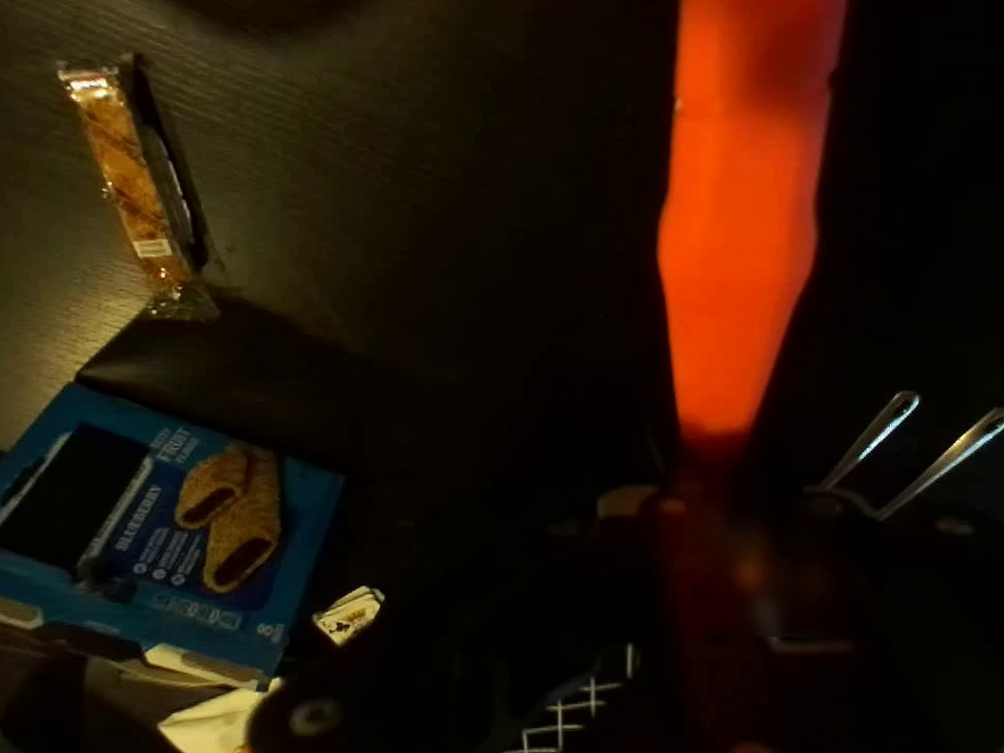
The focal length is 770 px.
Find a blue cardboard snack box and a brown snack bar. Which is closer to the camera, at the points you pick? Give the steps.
Blue cardboard snack box: pixel (147, 534), depth ~ 48.6 cm
Brown snack bar: pixel (129, 174), depth ~ 43.9 cm
Comparison: 43.9 < 48.6
Closer to the camera: brown snack bar
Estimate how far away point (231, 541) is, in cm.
50.8
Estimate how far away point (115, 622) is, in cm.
44.3
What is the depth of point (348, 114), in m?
0.444
